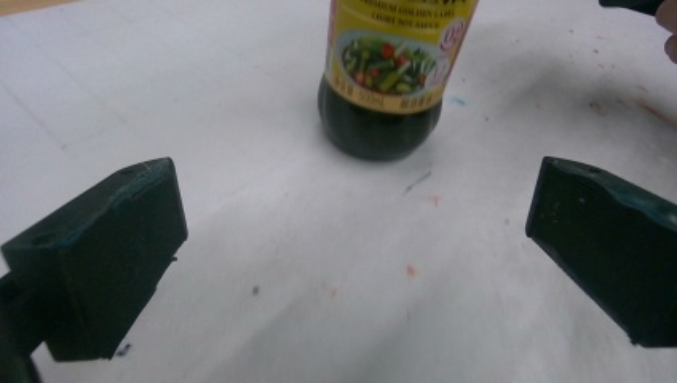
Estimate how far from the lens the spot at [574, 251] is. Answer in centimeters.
7.9
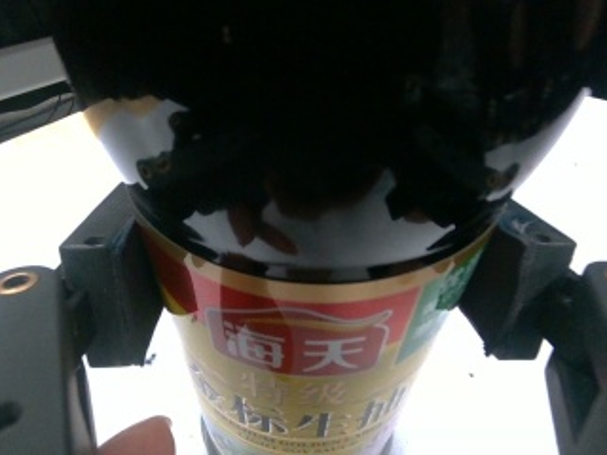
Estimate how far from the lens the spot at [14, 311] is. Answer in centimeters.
6.5
